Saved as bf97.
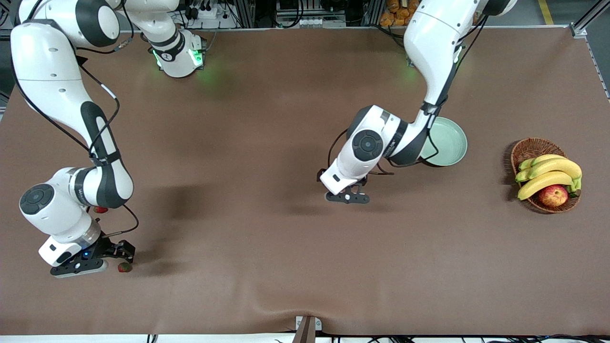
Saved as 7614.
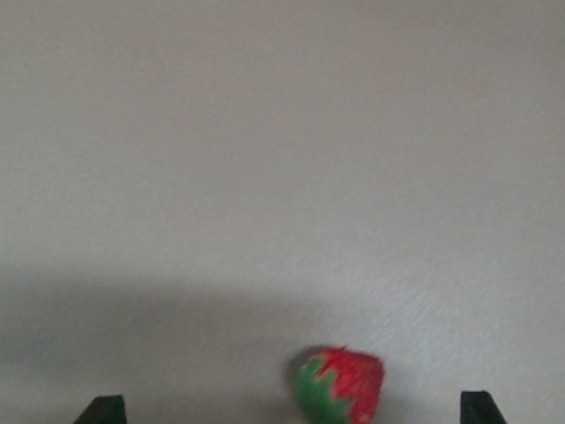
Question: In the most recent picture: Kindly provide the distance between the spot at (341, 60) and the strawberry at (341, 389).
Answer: 14.0 cm

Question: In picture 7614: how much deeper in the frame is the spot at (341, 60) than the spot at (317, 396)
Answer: 4.8 cm

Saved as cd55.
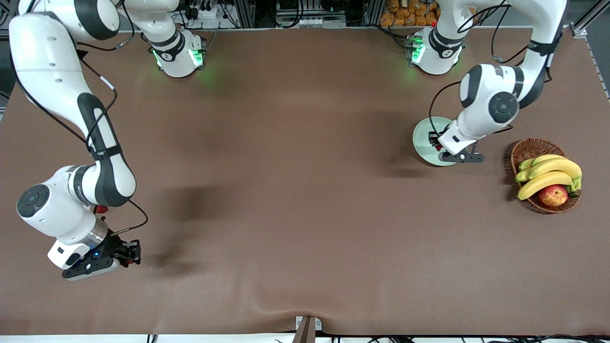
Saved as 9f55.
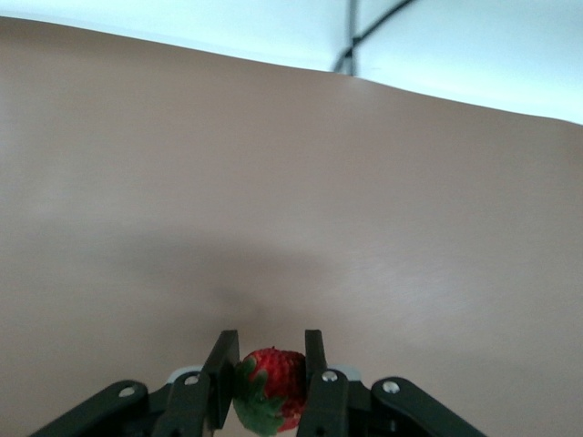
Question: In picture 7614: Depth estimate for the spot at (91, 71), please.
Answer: 25.2 cm

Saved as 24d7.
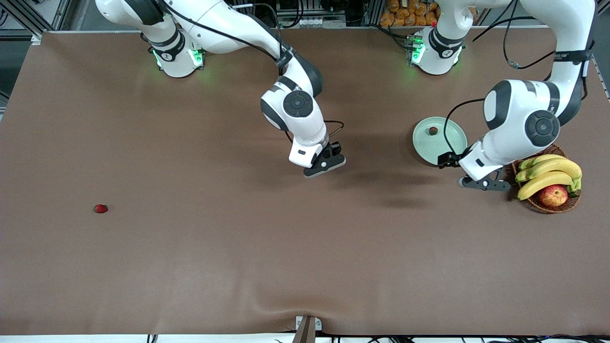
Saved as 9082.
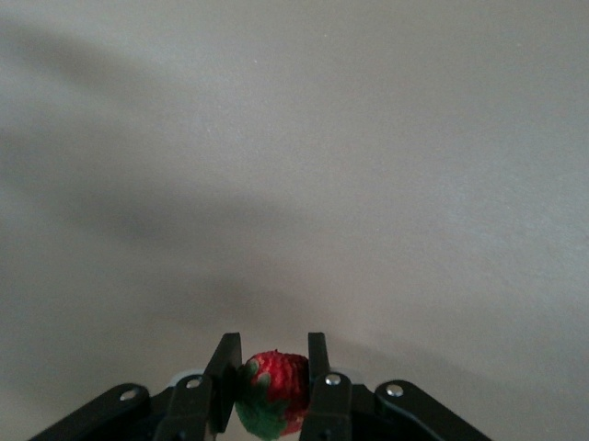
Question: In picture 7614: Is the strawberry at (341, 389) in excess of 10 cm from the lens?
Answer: yes

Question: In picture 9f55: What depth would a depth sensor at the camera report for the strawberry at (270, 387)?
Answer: 13.3 cm

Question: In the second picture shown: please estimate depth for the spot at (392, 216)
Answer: 23.8 cm

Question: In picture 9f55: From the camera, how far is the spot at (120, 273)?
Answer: 29.8 cm

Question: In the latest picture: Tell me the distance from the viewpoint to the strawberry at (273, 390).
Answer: 13.2 cm

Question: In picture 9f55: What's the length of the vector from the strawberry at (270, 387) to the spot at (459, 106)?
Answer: 28.2 cm

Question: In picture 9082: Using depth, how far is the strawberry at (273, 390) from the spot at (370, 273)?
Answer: 11.5 cm

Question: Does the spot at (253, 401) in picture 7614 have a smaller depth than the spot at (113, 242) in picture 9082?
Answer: yes

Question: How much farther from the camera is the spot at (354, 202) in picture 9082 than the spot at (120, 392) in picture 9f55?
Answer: 12.3 cm

